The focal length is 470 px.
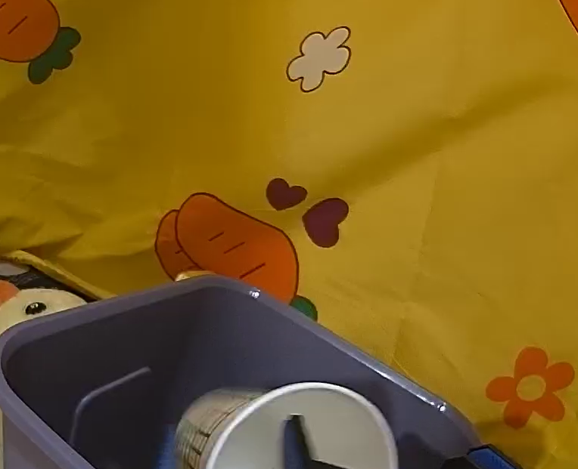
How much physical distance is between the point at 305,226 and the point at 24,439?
1.102ft

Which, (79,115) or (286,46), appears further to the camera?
(79,115)

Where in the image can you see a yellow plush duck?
(9,322)

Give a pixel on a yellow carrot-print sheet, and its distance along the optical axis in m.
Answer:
(312, 103), 0.402 m

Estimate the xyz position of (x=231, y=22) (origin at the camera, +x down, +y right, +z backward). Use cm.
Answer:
(-21.9, -5.1, -43.3)

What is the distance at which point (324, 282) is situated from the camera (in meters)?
0.45

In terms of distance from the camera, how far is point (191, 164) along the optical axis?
0.46 metres

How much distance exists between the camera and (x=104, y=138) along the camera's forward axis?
1.580 feet

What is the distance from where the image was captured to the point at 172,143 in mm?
470

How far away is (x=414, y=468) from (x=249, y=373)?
0.489ft

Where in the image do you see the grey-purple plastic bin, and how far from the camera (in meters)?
(114, 359), 0.253 meters

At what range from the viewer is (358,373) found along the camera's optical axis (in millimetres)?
321

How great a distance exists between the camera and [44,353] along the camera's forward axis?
0.19 metres

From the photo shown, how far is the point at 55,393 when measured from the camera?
0.687 ft

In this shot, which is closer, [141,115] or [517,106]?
[517,106]

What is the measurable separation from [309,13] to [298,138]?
126 millimetres

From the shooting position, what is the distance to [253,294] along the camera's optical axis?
0.34 metres

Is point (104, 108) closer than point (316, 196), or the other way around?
point (316, 196)

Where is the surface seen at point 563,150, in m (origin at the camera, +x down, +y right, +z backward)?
(-0.081, 0.233, -0.339)

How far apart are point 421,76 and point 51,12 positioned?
1.133ft
